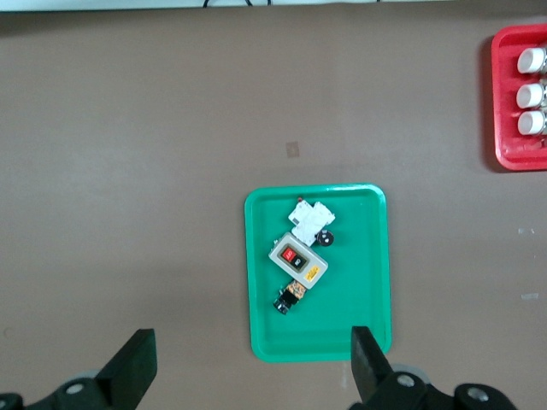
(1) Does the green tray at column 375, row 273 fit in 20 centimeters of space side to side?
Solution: no
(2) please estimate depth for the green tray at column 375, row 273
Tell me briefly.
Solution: The green tray at column 375, row 273 sits about 63.2 centimeters away.
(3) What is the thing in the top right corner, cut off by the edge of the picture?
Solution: It is a red tray holding small containers with white caps.
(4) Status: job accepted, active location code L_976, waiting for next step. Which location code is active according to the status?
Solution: L_976
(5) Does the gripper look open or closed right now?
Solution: It's open.
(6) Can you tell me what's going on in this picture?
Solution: Dark gripper fingers reach in from the bottom over a grey-brown surface with a green tray holding a few small electrical-looking parts, and a red tray of white-capped containers sits at the right edge.
